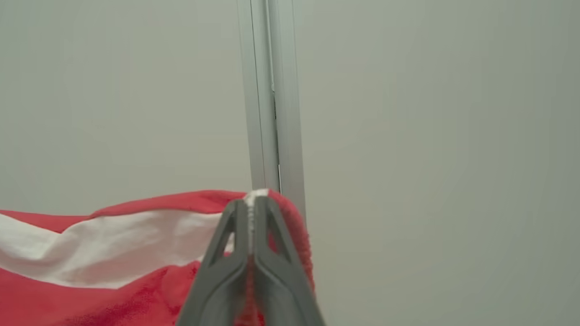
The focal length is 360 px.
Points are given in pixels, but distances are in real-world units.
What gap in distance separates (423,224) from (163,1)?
45.9 centimetres

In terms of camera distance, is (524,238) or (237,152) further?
(237,152)

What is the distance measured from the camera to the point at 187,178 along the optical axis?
51.1 cm

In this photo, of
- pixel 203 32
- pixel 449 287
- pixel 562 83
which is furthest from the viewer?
pixel 203 32

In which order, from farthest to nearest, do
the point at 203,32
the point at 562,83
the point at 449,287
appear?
1. the point at 203,32
2. the point at 449,287
3. the point at 562,83

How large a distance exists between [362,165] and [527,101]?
0.181 metres

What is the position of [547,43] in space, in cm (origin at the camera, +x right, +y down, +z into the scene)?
(26.2, -12.2, 39.5)

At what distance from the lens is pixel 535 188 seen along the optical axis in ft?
1.346

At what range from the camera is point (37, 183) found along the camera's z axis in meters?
0.580

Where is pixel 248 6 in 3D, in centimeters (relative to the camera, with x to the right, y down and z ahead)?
(-5.6, -20.7, 46.9)

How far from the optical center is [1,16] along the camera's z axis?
1.860 feet

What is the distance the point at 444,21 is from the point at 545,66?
110 millimetres

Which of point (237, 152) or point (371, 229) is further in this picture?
point (237, 152)

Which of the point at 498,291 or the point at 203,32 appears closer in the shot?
the point at 498,291

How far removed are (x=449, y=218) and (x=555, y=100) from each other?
0.161m

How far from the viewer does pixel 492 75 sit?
41.0 centimetres

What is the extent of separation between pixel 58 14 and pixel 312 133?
0.461 metres

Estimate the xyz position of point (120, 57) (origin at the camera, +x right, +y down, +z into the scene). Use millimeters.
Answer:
(-260, -162, 521)

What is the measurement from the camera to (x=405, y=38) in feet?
1.404

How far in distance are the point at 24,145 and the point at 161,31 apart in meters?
0.338

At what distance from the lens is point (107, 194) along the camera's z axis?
1.792 ft

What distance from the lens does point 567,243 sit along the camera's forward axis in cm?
40.6

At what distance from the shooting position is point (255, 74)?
0.476 meters
